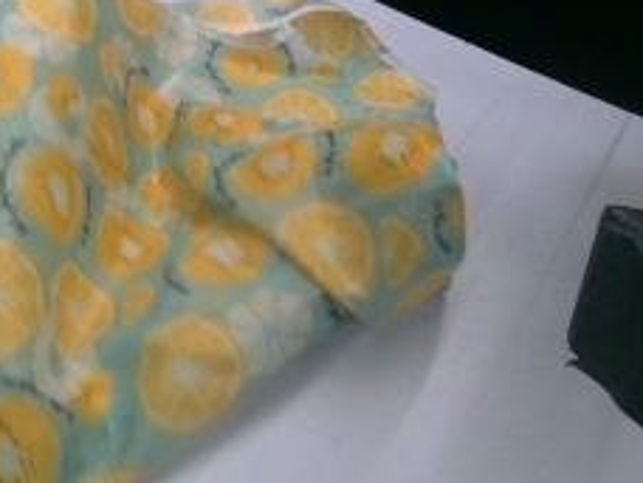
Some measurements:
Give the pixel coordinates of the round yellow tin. Round yellow tin not visible
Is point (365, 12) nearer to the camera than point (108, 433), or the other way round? Point (108, 433)
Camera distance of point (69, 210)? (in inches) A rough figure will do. 11 in
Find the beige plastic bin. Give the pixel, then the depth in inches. No beige plastic bin visible
